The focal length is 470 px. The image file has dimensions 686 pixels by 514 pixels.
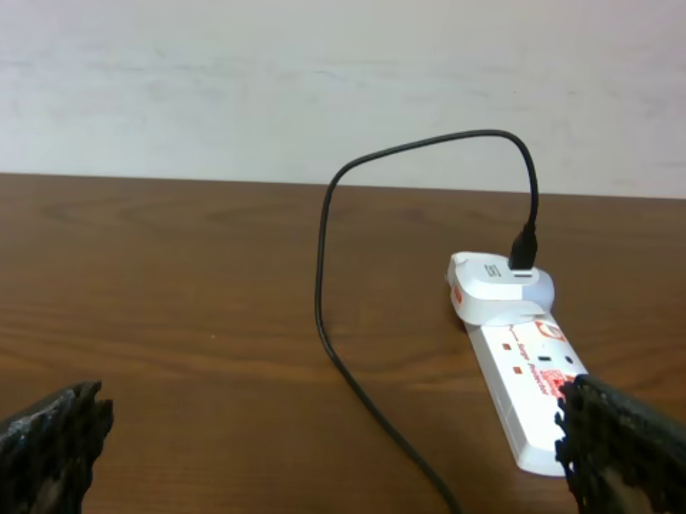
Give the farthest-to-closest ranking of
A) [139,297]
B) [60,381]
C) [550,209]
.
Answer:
[550,209]
[139,297]
[60,381]

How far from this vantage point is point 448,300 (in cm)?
40.2

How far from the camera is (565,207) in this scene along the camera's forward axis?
0.588 metres

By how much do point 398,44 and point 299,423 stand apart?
430 millimetres

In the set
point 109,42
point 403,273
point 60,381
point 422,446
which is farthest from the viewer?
point 109,42

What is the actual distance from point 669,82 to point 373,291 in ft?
1.488

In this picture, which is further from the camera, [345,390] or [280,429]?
[345,390]

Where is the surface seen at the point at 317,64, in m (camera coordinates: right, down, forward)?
(-0.030, -0.224, 0.538)

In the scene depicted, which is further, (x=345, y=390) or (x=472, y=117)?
(x=472, y=117)

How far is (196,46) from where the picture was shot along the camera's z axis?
0.523 metres

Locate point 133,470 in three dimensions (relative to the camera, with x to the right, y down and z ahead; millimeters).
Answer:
(-117, 119, 252)

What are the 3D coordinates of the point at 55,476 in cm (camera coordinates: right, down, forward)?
(-5.1, 3.9, 7.9)

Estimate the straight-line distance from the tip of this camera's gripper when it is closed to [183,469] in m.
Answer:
0.200

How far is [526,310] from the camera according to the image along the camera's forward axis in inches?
13.40

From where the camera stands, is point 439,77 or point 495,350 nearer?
point 495,350

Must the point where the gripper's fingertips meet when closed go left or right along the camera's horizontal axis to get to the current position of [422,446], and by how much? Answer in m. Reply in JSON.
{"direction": "right", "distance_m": 0.052}

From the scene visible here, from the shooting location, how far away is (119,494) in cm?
24.0

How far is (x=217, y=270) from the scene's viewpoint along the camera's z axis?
425mm

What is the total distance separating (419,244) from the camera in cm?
47.6

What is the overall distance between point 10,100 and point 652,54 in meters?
0.766

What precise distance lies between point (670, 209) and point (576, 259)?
21.9 centimetres

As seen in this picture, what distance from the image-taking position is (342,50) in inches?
20.88

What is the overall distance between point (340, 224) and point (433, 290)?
0.467ft

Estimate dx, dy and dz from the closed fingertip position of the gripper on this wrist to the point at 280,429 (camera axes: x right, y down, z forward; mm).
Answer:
(-34, 71, 188)

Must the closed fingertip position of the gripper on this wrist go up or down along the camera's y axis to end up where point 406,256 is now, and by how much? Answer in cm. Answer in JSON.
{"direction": "up", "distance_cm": 3.5}

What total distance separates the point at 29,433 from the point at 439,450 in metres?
0.247

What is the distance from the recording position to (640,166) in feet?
2.001
